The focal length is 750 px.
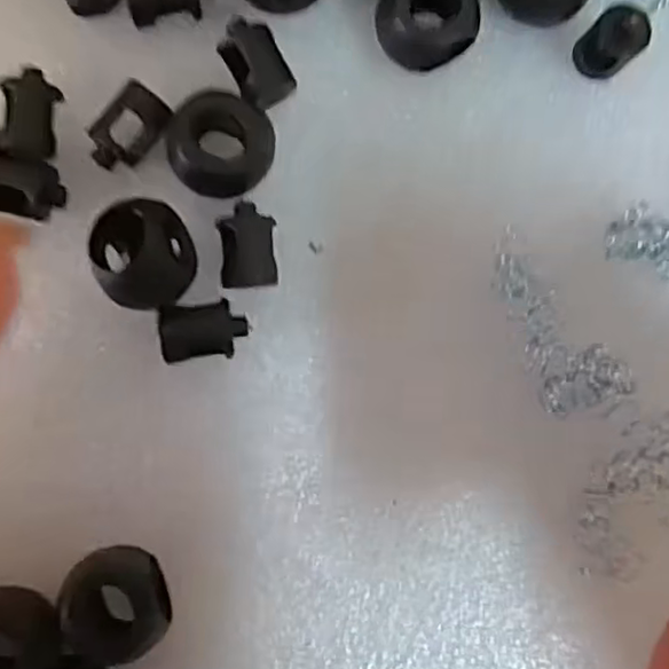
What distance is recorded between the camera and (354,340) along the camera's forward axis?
0.450ft

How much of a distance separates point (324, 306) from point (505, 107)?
0.049m

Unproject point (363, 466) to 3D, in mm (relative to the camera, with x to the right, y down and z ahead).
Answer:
(5, 24, 139)

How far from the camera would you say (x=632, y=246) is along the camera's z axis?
136mm

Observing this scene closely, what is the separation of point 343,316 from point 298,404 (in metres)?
0.018

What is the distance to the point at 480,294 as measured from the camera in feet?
0.445

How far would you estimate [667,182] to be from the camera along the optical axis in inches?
5.45

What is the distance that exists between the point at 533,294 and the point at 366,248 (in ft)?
0.103

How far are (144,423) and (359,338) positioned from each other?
0.041 metres

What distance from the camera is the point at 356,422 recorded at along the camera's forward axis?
13.8cm

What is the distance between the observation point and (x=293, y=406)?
137 millimetres

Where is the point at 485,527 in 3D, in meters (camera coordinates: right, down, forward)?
(0.028, 0.035, 0.138)

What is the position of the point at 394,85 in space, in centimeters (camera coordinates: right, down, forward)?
(1.1, -4.5, 13.7)

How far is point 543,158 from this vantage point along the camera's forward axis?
0.136m

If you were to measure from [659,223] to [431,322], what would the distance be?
4.6 centimetres

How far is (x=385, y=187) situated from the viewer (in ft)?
0.448

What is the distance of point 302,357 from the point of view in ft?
0.449

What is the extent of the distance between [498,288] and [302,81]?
5.1 centimetres
